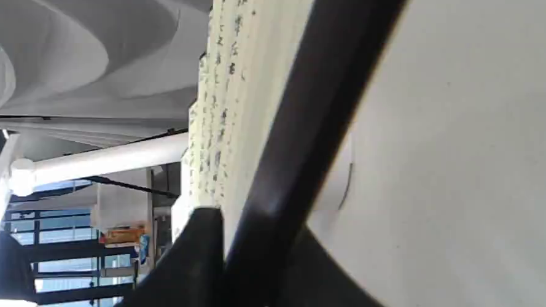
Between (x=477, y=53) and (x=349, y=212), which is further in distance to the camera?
(x=349, y=212)

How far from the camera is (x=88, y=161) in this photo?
0.51 m

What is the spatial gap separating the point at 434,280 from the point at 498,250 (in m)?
0.08

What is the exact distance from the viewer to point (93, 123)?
253.5 centimetres

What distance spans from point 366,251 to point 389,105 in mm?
140

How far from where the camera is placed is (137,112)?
248.2 cm

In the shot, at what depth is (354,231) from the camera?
1.759 ft

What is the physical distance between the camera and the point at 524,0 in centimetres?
31.6

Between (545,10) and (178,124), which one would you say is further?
(178,124)

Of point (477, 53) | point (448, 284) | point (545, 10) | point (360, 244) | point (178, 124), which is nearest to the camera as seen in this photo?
point (545, 10)

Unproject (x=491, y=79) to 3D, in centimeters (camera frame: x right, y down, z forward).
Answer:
(13.3, -4.6, 34.6)

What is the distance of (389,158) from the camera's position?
0.47 meters

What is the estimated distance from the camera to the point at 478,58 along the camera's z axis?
35.6cm

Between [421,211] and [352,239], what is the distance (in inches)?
5.03

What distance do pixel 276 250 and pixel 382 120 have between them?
0.40 m

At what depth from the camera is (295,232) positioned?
0.09 metres

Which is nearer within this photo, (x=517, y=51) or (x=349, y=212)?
(x=517, y=51)

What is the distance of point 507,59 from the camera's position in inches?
13.07

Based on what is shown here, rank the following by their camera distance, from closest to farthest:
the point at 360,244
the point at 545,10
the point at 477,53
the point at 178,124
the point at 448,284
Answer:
the point at 545,10
the point at 477,53
the point at 448,284
the point at 360,244
the point at 178,124

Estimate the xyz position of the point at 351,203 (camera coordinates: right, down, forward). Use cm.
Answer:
(7.5, 4.7, 53.8)

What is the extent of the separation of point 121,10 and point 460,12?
1.60 metres

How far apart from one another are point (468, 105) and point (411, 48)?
0.08 meters

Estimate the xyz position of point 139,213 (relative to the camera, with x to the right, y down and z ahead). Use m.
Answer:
(-0.654, 0.293, 2.716)
